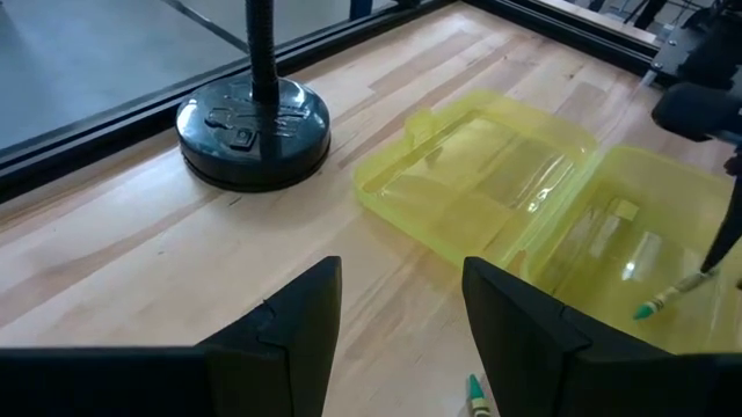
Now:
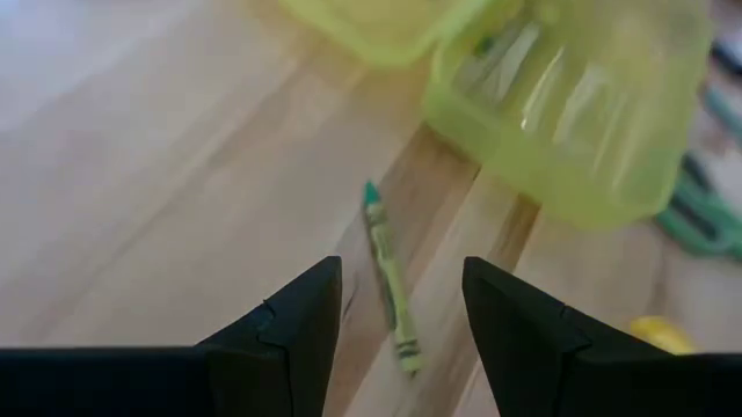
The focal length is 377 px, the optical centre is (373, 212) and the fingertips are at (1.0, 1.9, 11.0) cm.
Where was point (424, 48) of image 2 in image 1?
[512, 257]
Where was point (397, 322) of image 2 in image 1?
out of view
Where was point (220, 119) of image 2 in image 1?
[356, 319]
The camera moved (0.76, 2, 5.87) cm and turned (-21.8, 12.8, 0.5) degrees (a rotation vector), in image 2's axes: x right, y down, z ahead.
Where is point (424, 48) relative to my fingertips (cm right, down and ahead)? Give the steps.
Match in image 1: (512, 257)
Lens distortion: small
Corrected for the turn = (512, 257) rotated by (21.8, -12.8, -0.5) degrees = (424, 111)
Parallax in y = 111 - 48 = 63 px
Pixels from centre = 111 - 212 = -101 px
Depth = (focal length * move down - pixels from centre * move ahead) / parallax = (377 * 2 - (-101) * 5.87) / 63 = (754 - (-592.87)) / 63 = 1346.87 / 63 = 21.4 cm
Right of the camera = (x - centre x) * depth / focal length = (424 - 373) * 21.4 / 377 = 2.9 cm
Down from the camera = (y - centre y) * depth / focal length = (48 - 212) * 21.4 / 377 = -9.3 cm
Offset = (right, down, depth) - fingertips = (2.9, -9.3, 21.4) - (1.0, 1.9, 11.0) = (1.9, -11.2, 10.4) cm
Between the fingers? no
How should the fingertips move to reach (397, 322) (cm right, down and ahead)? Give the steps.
Match in image 1: out of view, so can't triangulate
Depth by eye ≈ 17.2 cm
Right of the camera = (x - centre x) * depth / focal length = (397 - 373) * 17.2 / 377 = 1.1 cm
Down from the camera = (y - centre y) * depth / focal length = (322 - 212) * 17.2 / 377 = 5.0 cm
Offset = (right, down, depth) - fingertips = (1.1, 5.0, 17.2) - (1.0, 1.9, 11.0) = (0.1, 3.1, 6.2) cm
Between the fingers? no
